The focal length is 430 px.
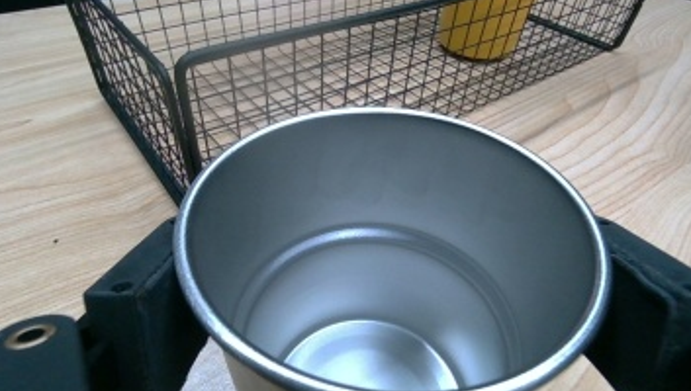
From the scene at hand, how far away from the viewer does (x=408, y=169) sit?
4.01 inches

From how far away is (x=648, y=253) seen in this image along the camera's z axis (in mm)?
71

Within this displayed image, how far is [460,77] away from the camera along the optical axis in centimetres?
30.7

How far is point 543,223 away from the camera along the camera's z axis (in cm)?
8.5

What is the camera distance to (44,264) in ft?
0.548

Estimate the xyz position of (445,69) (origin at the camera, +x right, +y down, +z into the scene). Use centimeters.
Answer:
(7.3, -9.2, 31.5)

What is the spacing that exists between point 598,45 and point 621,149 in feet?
0.511

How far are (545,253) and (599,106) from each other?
25.6cm

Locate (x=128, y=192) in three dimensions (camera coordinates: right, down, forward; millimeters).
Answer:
(-103, -1, 201)

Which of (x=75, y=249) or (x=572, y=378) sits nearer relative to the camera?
(x=572, y=378)

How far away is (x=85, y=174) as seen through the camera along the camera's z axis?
20.8 cm

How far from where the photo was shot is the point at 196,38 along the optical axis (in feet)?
1.082

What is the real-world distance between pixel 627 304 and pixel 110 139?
0.242 m

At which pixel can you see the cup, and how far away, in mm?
(386,266), 113 mm

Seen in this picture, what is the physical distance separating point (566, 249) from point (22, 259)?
19.5 cm

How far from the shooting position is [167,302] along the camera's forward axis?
6.7 cm

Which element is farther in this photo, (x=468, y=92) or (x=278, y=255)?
(x=468, y=92)

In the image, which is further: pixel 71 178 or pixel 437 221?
pixel 71 178
